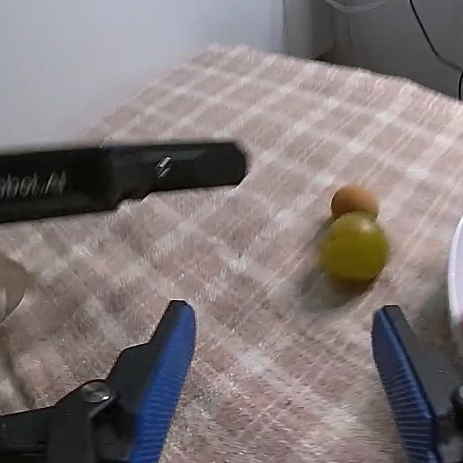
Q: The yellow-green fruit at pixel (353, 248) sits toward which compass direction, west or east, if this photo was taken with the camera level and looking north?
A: East
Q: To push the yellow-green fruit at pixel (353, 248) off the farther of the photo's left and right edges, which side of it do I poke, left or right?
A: Right
